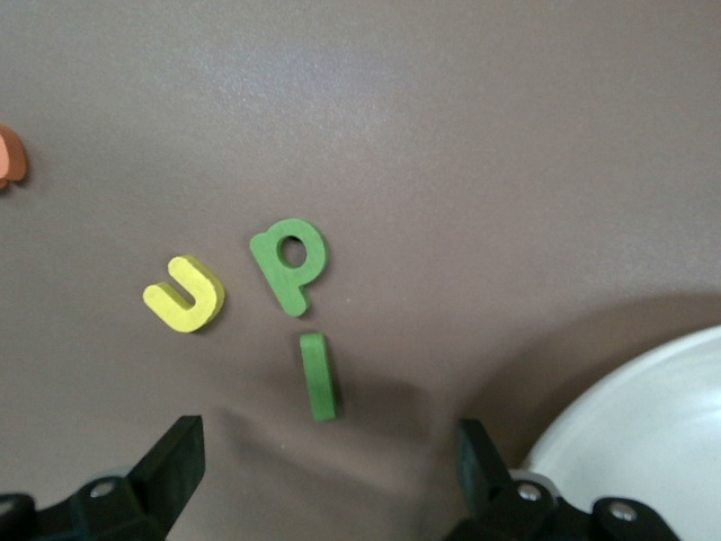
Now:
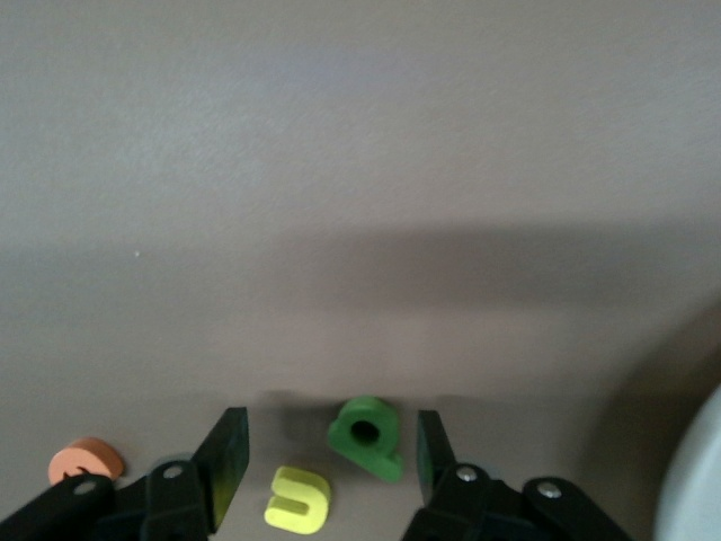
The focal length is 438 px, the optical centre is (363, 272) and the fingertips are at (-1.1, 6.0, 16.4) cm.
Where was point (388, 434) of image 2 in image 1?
[312, 263]
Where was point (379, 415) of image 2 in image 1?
[315, 240]
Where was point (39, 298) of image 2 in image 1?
out of view
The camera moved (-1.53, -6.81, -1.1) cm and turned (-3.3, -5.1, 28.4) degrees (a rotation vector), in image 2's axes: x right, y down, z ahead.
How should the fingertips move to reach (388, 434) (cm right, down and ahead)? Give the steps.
Same point in image 1: (312, 263)
Lens distortion: small
Without the rotation = (312, 263) rotated by (3.3, 5.1, -28.4) degrees = (345, 255)
Shift in y = 255 − 434 = -179 px
Pixels from centre = 255 − 272 = -17 px
Depth = (focal length × move down − pixels from centre × move ahead) ÷ shift = (438 × (-6.81) − (-17) × (-1.1)) ÷ (-179) = (-2982.78 − 18.7) ÷ (-179) = -3001.48 ÷ (-179) = 16.8 cm
Right of the camera = (x − centre x) × depth ÷ focal length = (388 − 363) × 16.8 ÷ 438 = 1.0 cm
Down from the camera = (y − centre y) × depth ÷ focal length = (434 − 272) × 16.8 ÷ 438 = 6.2 cm
Offset = (right, down, depth) − fingertips = (1.0, 6.2, 16.8) − (-1.1, 6.0, 16.4) = (2.1, 0.2, 0.4) cm
Between the fingers? maybe
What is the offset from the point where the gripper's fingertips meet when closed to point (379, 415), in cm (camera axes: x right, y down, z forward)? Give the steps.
Same point in image 1: (315, 240)
Lens distortion: small
Without the rotation = (315, 240) rotated by (3.3, 5.1, -28.4) degrees = (337, 233)
Shift in y = 233 − 415 = -182 px
Pixels from centre = 233 − 272 = -39 px
Depth = (focal length × move down − pixels from centre × move ahead) ÷ shift = (438 × (-6.81) − (-39) × (-1.1)) ÷ (-182) = (-2982.78 − 42.9) ÷ (-182) = -3025.68 ÷ (-182) = 16.6 cm
Right of the camera = (x − centre x) × depth ÷ focal length = (379 − 363) × 16.6 ÷ 438 = 0.6 cm
Down from the camera = (y − centre y) × depth ÷ focal length = (415 − 272) × 16.6 ÷ 438 = 5.4 cm
Offset = (right, down, depth) − fingertips = (0.6, 5.4, 16.6) − (-1.1, 6.0, 16.4) = (1.7, -0.6, 0.2) cm
Between the fingers? yes
